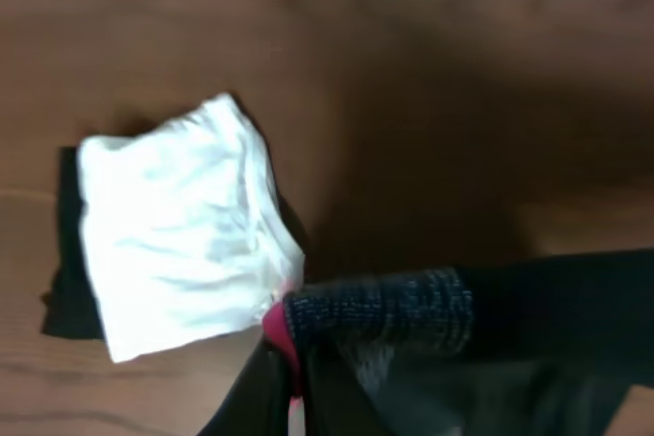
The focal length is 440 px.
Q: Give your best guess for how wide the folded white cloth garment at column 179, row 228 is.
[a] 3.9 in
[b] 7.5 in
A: [b]
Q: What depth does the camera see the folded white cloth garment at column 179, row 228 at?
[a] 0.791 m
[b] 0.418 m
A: [b]
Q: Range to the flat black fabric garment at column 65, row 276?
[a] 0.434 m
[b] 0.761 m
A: [a]
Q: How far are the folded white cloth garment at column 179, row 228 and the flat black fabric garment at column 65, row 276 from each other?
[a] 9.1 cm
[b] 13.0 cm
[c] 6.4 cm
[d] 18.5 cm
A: [b]
